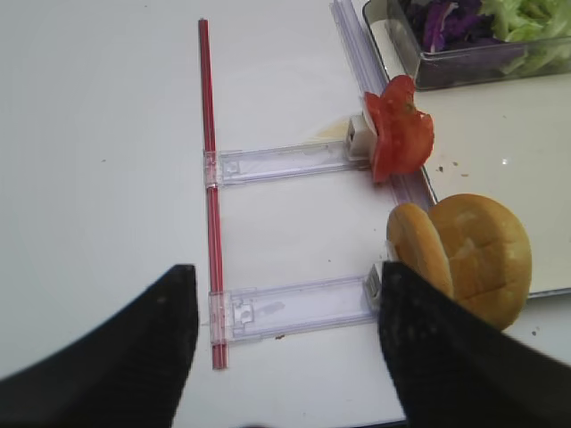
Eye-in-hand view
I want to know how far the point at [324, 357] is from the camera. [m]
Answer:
0.317 metres
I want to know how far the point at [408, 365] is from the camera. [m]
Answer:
0.089 metres
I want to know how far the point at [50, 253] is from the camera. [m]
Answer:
0.367 metres
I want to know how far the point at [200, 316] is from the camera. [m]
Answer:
0.109 metres
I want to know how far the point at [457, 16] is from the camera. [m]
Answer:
0.450 metres
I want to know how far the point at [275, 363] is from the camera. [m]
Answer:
0.315 metres
